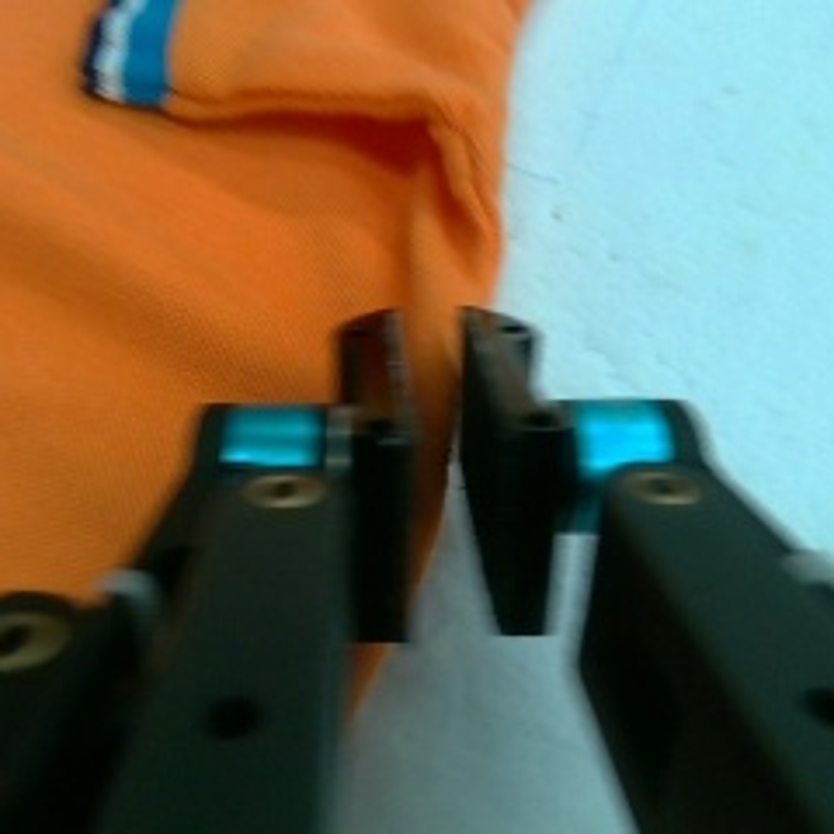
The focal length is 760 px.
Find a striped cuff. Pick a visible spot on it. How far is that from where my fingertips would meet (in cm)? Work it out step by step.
Where the fingertips would meet: at (427, 460), depth ≈ 11.2 cm
Striped cuff: at (126, 64), depth ≈ 13.7 cm
Forward = object depth - fingertip depth = 13.7 - 11.2 = 2.5 cm
Right of the fingertips ≈ -5.3 cm
Down from the fingertips ≈ -7.1 cm
Total distance = √(forward² + right² + down²) = √(2.5² + (-5.3)² + (-7.1)²) = 9.2 cm
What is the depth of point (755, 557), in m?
0.064
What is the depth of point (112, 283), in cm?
11.7
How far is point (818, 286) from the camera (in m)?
0.137
